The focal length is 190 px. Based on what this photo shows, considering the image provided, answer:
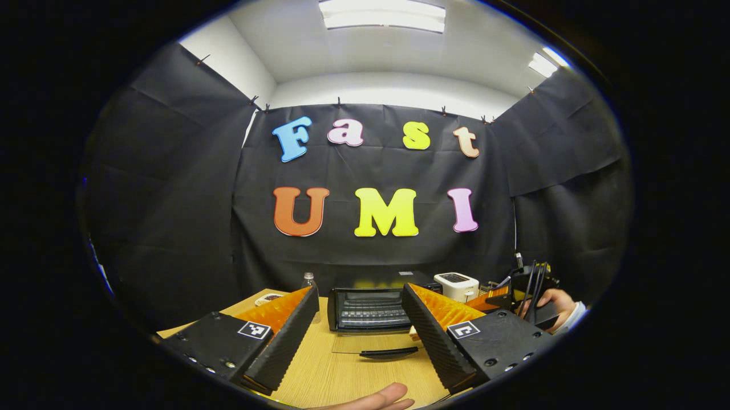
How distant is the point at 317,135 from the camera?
100.3 cm

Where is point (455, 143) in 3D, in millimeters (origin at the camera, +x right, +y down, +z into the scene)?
(638, -506, 1056)

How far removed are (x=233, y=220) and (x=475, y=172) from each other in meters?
1.481

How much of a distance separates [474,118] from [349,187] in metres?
1.325

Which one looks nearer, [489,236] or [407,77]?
[489,236]

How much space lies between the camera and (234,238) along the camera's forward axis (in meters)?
0.801

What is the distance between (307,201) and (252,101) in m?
0.888

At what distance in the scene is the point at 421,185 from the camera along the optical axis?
3.253 ft

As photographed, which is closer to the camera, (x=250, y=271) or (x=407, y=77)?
(x=250, y=271)

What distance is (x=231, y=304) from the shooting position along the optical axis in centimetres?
65.6

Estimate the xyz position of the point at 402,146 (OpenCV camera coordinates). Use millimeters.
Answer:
(247, -430, 1040)

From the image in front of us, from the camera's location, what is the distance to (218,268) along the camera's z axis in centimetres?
65.2

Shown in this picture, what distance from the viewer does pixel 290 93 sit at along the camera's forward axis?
142.1 centimetres

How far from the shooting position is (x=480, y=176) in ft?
3.169

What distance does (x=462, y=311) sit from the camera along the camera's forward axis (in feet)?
0.273

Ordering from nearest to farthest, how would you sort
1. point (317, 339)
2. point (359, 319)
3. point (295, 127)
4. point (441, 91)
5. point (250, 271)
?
point (317, 339), point (359, 319), point (250, 271), point (295, 127), point (441, 91)

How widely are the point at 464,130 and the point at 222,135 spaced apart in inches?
62.20

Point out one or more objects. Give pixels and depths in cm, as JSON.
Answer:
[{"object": "bottle", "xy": [308, 280], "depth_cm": 49.7}, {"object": "black electric oven", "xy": [368, 310], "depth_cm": 52.9}]
